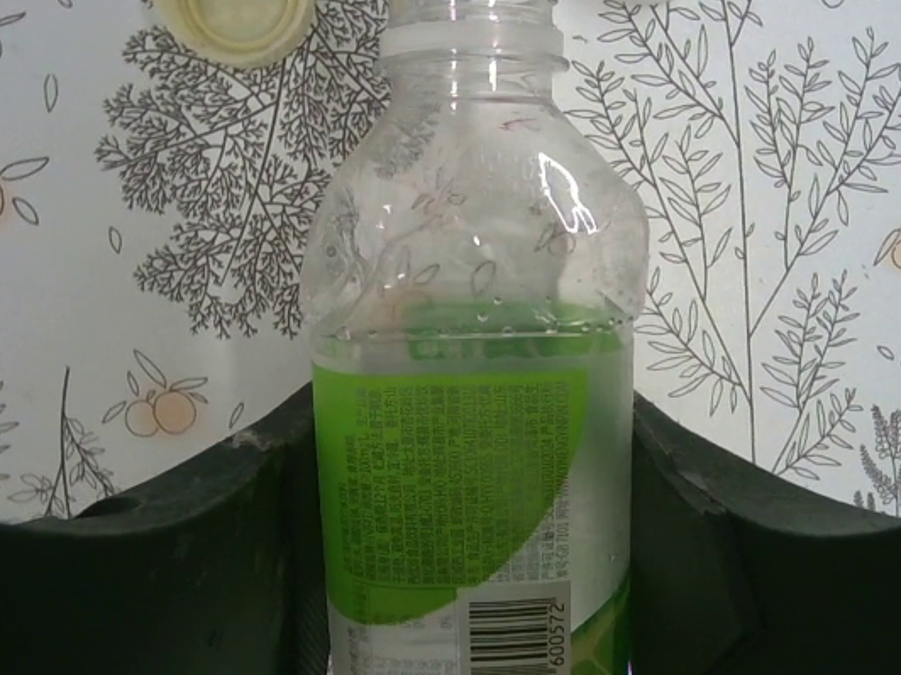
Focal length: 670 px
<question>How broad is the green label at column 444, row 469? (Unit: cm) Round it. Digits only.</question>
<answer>4</answer>
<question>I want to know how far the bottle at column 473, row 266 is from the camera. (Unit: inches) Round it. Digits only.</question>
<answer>4</answer>
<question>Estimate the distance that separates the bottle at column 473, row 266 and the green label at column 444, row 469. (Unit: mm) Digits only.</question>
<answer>29</answer>
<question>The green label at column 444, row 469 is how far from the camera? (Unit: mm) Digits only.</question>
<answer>94</answer>
